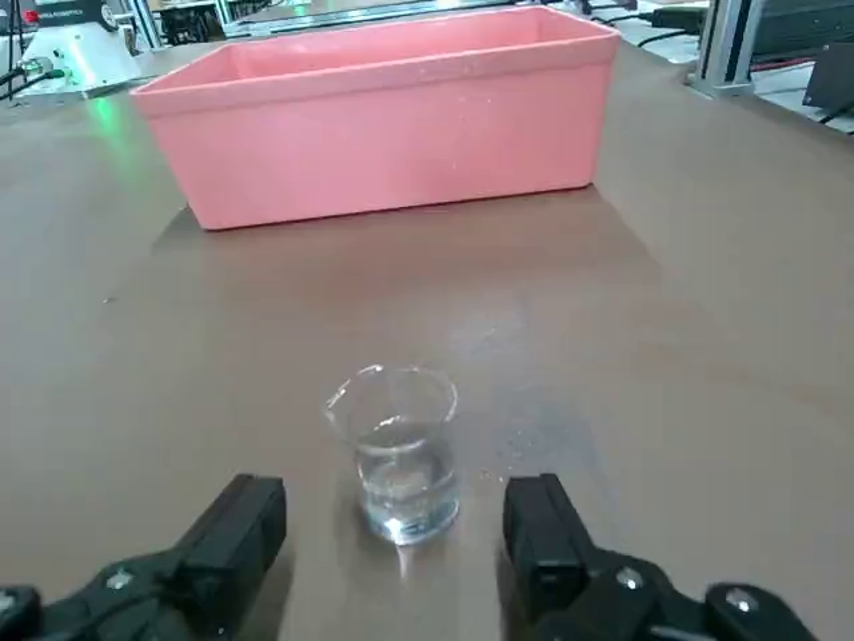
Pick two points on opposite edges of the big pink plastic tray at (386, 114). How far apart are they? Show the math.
Physical span ≈ 30.3 cm
Edges: (158, 141), (607, 89)
Span in pixels = √((607 − 158)² + (141 − 89)²) = 452 px
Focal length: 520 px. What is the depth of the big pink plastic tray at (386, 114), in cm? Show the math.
Depth = focal length × physical span / span in pixels = 520 × 30.3 / 452 = 34.9 cm
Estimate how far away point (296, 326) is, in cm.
27.8
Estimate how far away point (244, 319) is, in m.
0.29
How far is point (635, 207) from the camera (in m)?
0.35
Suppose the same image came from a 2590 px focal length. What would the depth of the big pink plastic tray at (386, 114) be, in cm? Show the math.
Depth = focal length × physical span / span in pixels = 2590 × 30.3 / 452 = 173.6 cm
